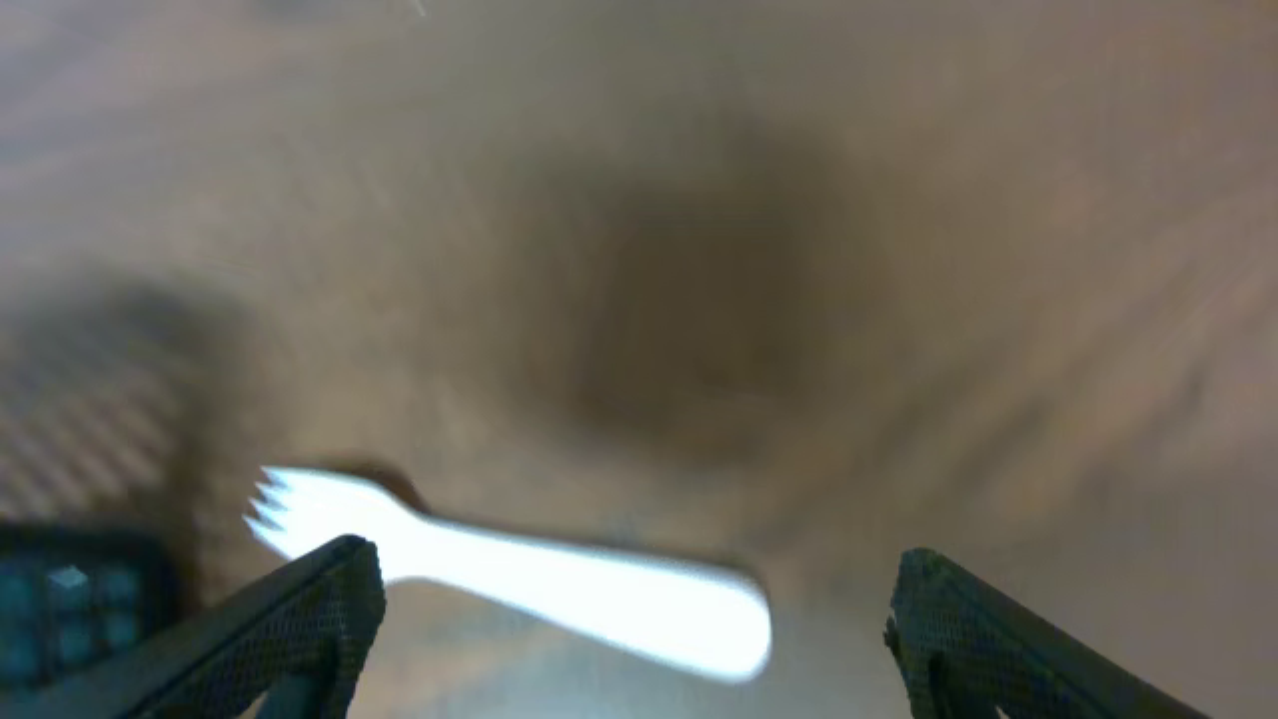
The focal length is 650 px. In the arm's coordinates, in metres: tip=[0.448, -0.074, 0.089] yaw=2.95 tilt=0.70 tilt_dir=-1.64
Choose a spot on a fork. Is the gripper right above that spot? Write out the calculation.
Fork: at (675, 610)
Where the gripper would land: (667, 565)
Error right in the image ≈ 0.002 m
Error up in the image ≈ -0.013 m
Image right, in the arm's axes = (cos(yaw), sin(yaw)) = (cos(2.95), sin(2.95)) = (-0.982, 0.190)
Image up, in the arm's axes = (-sin(yaw), cos(yaw)) = (-0.190, -0.982)
Move = error right × image right + error up × image up = 0.002 × (-0.982, 0.190) + (-0.013) × (-0.190, -0.982) = (0.001, 0.013) m
New position = tip + move = (0.448, -0.074) + (0.001, 0.013) = (0.449, -0.061) m
Distance to move = √(0.001² + 0.013²) = 0.013 m
Lined up (within 0.02 m)? 0.013 < 0.02, so yes
